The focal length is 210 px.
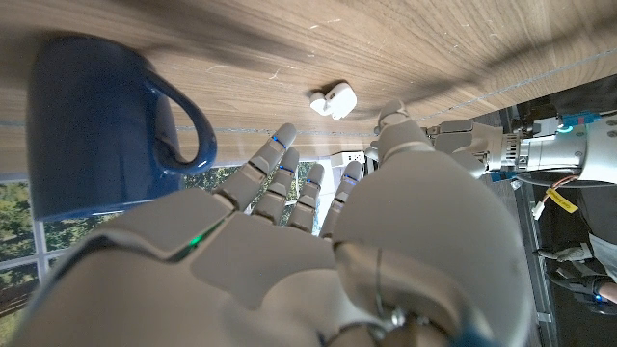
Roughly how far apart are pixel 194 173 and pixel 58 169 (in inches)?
2.82

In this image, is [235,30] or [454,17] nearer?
[235,30]

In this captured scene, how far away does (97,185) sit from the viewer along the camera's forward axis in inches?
5.17

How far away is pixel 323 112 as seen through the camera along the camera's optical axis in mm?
296

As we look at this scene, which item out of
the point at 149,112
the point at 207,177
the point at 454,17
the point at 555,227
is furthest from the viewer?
the point at 555,227

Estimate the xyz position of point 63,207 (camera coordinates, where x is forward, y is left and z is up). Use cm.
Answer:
(12.6, 14.7, -1.4)

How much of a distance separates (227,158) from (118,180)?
45.4 centimetres

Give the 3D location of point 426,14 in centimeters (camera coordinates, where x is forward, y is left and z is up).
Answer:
(17.8, -9.5, 12.7)

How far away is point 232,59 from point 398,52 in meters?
0.167

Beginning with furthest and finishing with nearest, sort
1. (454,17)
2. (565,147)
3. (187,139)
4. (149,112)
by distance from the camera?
(187,139), (565,147), (454,17), (149,112)

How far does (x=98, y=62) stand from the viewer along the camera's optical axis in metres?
0.139

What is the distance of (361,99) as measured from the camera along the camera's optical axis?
336 mm

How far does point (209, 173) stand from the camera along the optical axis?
585 millimetres

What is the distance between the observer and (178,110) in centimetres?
26.2

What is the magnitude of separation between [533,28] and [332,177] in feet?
2.329

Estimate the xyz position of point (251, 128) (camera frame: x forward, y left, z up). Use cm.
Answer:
(37.4, 10.7, 8.5)

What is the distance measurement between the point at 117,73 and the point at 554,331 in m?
2.325

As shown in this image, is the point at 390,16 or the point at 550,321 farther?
the point at 550,321

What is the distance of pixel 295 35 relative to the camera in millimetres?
174

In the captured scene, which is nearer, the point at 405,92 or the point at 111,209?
the point at 111,209

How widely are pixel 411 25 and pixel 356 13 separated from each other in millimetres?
60

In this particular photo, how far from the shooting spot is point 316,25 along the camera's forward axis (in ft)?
0.549

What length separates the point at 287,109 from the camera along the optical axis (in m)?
0.323
